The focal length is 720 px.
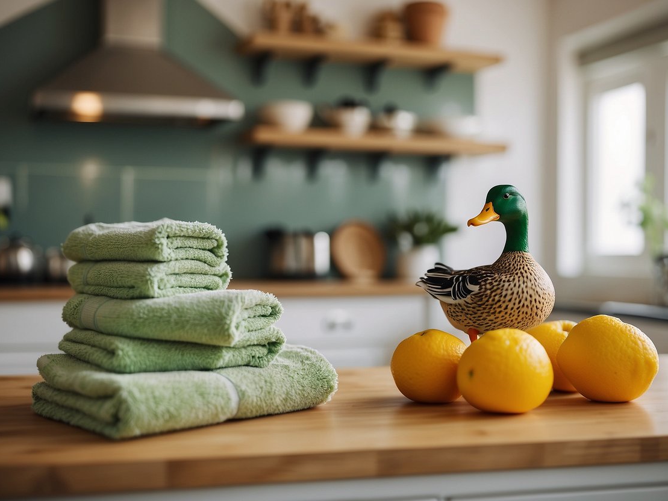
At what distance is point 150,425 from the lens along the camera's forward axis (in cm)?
67

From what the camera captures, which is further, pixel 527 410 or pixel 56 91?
pixel 56 91

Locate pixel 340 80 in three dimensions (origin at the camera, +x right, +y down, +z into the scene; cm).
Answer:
(3, -86, 364)

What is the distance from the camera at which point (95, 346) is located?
0.78 meters

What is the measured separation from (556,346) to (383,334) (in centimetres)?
221

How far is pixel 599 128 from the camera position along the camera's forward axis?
386cm

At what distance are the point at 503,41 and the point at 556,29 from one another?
11.6 inches

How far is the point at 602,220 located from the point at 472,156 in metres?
0.78

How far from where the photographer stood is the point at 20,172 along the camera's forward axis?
126 inches

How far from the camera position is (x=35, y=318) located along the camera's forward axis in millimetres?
2688

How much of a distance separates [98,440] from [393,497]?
0.92 feet

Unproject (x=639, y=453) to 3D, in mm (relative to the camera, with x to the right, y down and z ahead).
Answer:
(293, 194, 685)

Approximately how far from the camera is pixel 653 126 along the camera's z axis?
345 cm

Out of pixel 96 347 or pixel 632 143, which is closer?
pixel 96 347

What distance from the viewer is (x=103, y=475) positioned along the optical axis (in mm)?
599

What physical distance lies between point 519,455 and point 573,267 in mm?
3439

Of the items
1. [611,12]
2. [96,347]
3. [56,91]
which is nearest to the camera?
[96,347]

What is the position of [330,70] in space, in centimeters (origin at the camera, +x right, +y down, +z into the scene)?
(-2, -91, 363)

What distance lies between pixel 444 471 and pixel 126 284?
385 mm

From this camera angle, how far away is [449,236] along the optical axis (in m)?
3.81

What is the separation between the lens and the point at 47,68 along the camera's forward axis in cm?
323

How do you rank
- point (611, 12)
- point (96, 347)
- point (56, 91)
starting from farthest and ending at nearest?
point (611, 12) > point (56, 91) > point (96, 347)
